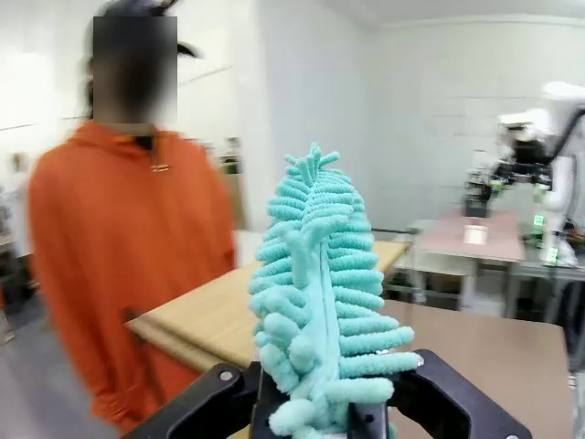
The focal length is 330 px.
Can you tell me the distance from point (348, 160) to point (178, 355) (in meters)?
2.731

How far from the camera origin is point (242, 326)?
33.5 centimetres

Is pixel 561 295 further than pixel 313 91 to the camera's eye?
No

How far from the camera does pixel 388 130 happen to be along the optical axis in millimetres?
3307

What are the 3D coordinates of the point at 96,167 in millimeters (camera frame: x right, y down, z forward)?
(-347, -117, 483)

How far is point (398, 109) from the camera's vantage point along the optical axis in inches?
124.98

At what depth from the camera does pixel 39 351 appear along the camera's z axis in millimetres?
2340

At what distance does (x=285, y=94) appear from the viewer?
2016 mm

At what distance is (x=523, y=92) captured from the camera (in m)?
2.452

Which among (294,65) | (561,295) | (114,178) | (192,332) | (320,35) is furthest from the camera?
(320,35)

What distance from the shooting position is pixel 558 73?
217.1 centimetres

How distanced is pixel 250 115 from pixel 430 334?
5.357ft

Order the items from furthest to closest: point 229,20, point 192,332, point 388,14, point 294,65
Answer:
point 388,14, point 294,65, point 229,20, point 192,332

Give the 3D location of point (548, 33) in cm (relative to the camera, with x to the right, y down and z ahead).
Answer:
(240.1, -195.2, 206.5)

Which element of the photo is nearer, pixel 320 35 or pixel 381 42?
pixel 320 35

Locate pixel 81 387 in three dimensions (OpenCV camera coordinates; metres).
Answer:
(-1.672, 1.160, 1.962)

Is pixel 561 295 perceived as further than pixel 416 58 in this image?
No

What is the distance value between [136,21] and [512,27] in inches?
134.78

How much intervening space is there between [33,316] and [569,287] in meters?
5.057

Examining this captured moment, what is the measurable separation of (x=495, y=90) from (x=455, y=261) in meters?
2.003

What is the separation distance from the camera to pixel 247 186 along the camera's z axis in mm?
2121

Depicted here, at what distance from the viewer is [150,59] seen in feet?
1.447

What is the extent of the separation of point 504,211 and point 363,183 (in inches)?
54.15
